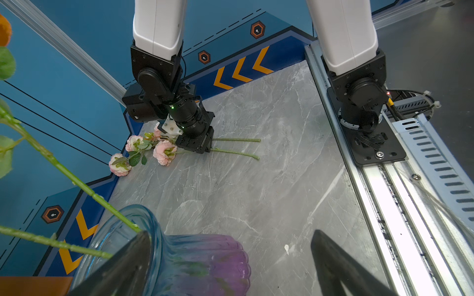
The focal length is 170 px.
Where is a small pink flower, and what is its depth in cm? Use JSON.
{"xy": [165, 149], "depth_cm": 50.8}
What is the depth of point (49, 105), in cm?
51.7
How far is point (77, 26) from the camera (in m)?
0.535
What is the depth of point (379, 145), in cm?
28.9
